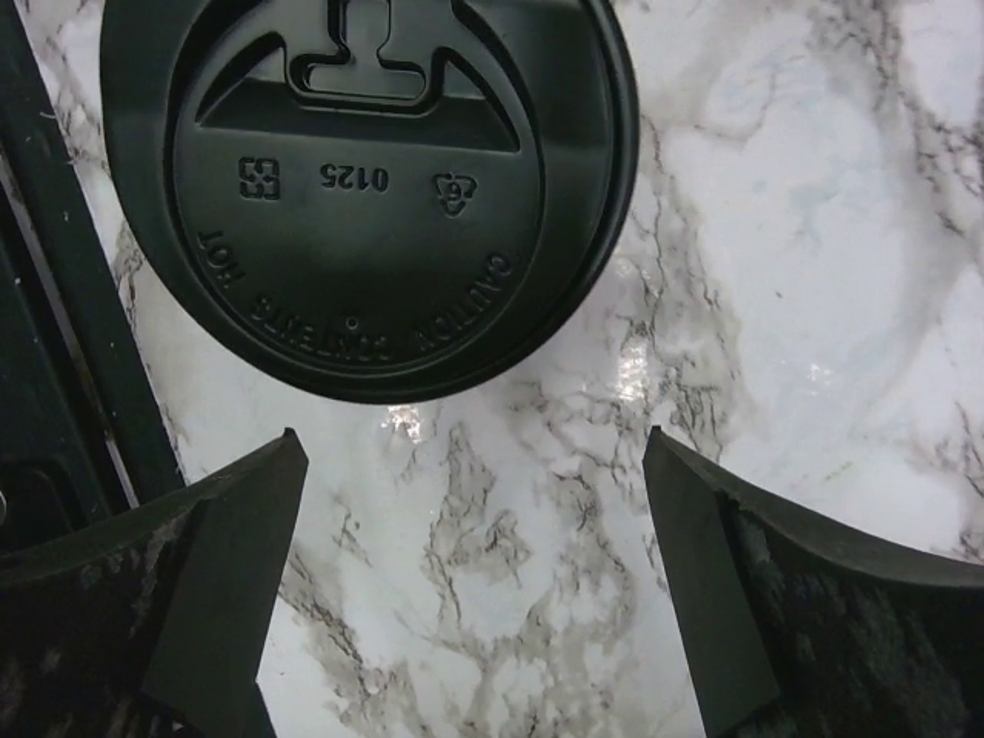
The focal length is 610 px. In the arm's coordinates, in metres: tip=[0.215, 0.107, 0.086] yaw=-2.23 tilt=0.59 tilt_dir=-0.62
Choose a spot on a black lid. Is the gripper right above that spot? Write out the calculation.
Black lid: at (377, 191)
Spot straight below the gripper: (486, 365)
Offset right in the picture ≈ -0.010 m
Offset up in the picture ≈ 0.060 m
Picture right, in the arm's axes = (cos(yaw), sin(yaw)) = (cos(-2.23), sin(-2.23)) = (-0.612, -0.790)
Picture up, in the arm's axes = (-sin(yaw), cos(yaw)) = (0.790, -0.612)
Move = offset right · picture right + offset up · picture up = -0.010 · (-0.612, -0.790) + 0.060 · (0.790, -0.612) = (0.054, -0.029) m
Goal = tip + move = (0.215, 0.107) + (0.054, -0.029) = (0.269, 0.078) m
Distance to move = √(0.054² + (-0.029)²) = 0.061 m
Lined up (within 0.02 m)? 0.061 ≥ 0.02, so no
